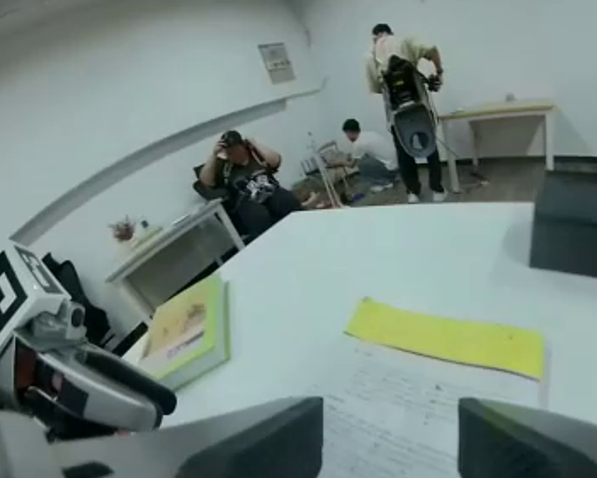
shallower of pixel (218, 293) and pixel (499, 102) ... Pixel (218, 293)
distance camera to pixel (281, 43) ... 3.27 m
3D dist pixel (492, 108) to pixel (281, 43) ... 2.91 m
